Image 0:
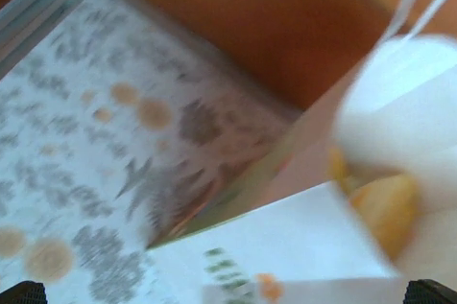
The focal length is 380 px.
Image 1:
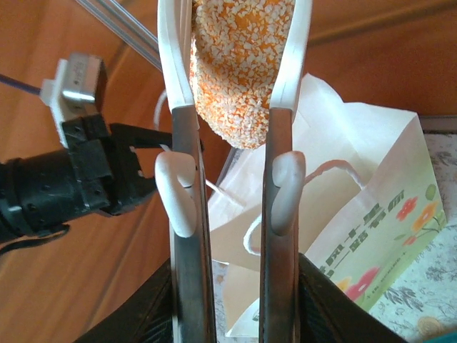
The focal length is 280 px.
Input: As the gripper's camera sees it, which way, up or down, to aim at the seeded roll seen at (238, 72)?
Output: up
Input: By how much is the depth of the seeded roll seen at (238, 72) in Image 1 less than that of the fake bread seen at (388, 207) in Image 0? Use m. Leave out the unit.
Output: 0.221
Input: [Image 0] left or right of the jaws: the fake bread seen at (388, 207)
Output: right
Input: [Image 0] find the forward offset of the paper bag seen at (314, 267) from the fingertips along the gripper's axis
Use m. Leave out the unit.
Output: 0.091
